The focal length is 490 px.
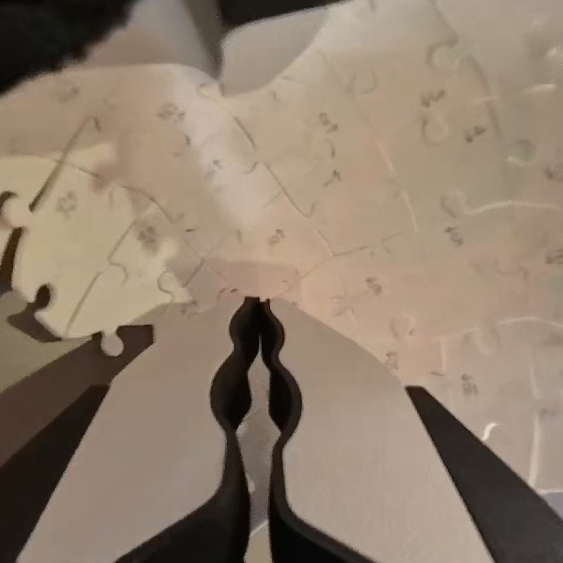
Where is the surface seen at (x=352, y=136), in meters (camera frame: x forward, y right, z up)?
(0.122, 0.016, 0.033)

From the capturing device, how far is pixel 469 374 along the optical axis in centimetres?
12.7

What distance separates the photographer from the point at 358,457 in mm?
77

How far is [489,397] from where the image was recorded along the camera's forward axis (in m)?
0.122

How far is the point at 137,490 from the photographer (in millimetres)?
69

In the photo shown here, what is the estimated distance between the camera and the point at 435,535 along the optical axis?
6.5 centimetres

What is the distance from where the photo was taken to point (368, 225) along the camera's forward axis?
13.4cm

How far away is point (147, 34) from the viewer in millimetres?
65

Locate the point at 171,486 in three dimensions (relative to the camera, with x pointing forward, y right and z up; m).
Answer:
(0.070, -0.017, -0.031)

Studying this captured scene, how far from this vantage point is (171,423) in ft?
0.269

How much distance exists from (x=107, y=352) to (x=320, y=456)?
6.8cm

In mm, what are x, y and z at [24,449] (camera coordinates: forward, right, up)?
(75, -42, -28)

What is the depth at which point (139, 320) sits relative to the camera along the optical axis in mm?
128
